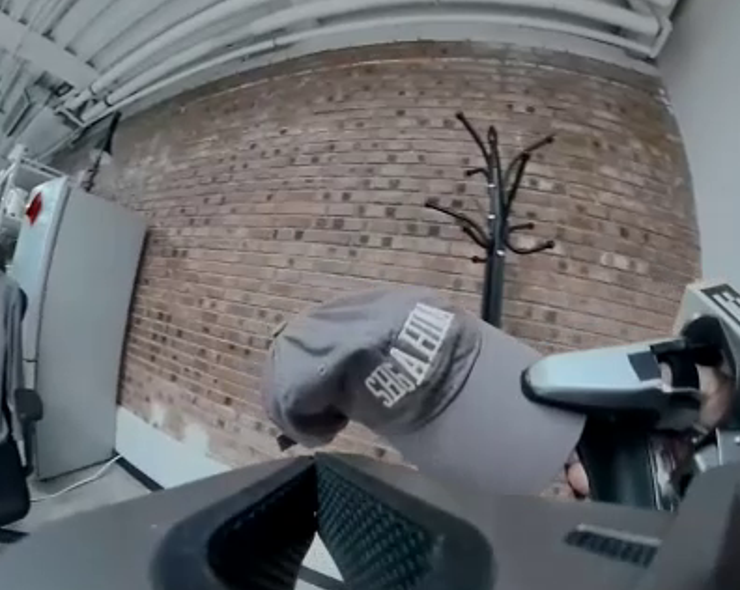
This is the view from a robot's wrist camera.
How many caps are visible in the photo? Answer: There is one cap in the photo.
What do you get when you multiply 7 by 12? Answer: Multiplying 7 by 12 gives 84.
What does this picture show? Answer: A fisheye view from a gripper shows a person in a grey cap leaning over in a room with a brick wall, with a dark coat stand behind them and a tall pale cabinet-like unit on the left.
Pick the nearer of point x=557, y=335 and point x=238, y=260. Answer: point x=557, y=335
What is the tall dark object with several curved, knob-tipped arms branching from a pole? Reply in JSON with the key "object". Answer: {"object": "coat stand"}
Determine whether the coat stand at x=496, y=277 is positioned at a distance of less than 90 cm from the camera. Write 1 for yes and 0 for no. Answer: 1
